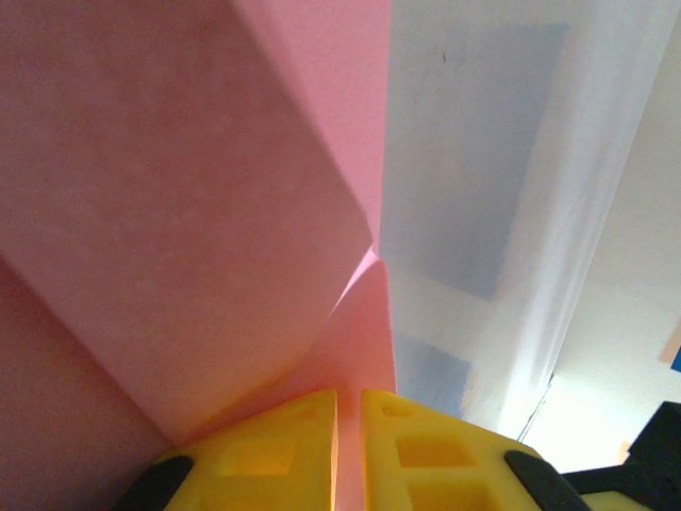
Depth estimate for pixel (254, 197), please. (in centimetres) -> Its depth is about 6.1 centimetres.
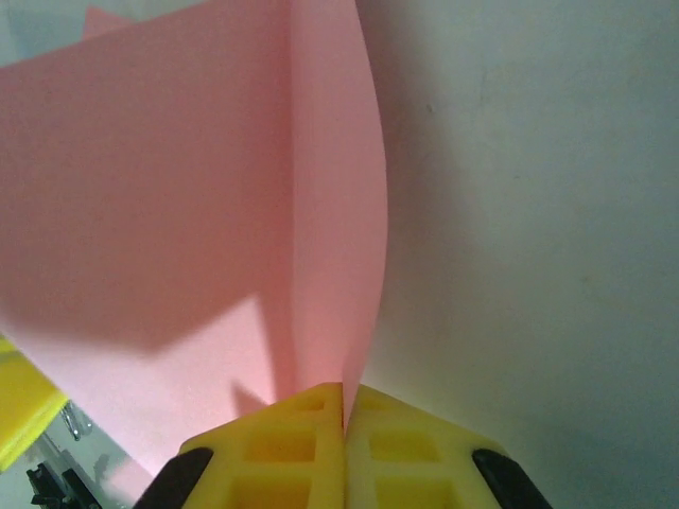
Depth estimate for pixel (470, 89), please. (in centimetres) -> Its depth is about 6.3 centimetres.
